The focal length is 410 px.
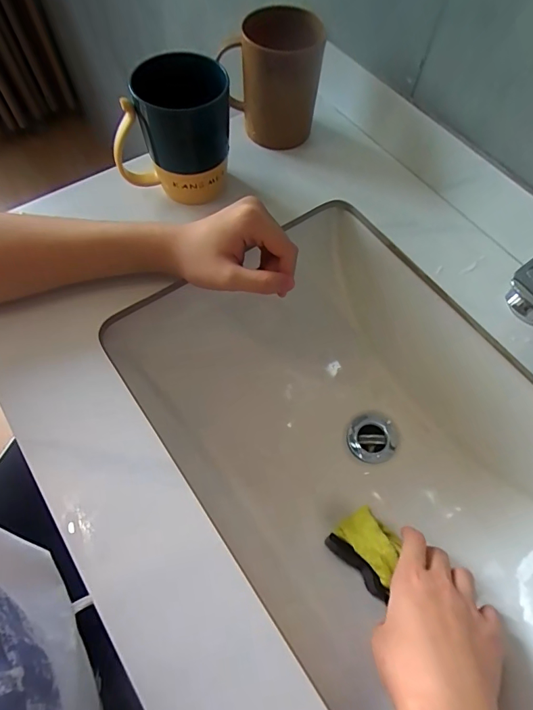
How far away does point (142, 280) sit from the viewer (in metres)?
0.385

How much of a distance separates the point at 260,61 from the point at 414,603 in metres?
0.490

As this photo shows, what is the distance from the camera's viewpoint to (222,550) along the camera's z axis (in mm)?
293

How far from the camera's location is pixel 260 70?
40.4 centimetres

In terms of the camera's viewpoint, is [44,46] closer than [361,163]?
No

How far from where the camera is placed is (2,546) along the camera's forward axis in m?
0.416

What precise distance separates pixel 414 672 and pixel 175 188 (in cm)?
44.1

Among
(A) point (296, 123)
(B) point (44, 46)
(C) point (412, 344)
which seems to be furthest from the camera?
(B) point (44, 46)

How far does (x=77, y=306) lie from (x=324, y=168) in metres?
0.320

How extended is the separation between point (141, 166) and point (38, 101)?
1829 millimetres

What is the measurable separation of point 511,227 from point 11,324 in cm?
52.4

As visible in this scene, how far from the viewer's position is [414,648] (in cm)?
25.8

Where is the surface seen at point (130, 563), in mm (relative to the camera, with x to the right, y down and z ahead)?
(-96, 148, 288)

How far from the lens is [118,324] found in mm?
382

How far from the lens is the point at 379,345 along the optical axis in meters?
0.522

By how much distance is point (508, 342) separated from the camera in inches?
14.92

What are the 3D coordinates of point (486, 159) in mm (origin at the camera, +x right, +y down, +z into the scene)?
(216, -191, 398)

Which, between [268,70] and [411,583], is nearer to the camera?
[411,583]

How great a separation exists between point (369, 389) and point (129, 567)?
33.4 cm

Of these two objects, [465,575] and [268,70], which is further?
[268,70]

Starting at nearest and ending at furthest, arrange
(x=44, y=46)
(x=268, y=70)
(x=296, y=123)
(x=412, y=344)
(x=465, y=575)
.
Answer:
(x=465, y=575) < (x=268, y=70) < (x=296, y=123) < (x=412, y=344) < (x=44, y=46)

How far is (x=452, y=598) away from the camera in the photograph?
0.986 feet

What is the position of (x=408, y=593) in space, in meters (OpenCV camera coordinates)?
(0.105, 0.177, 0.302)
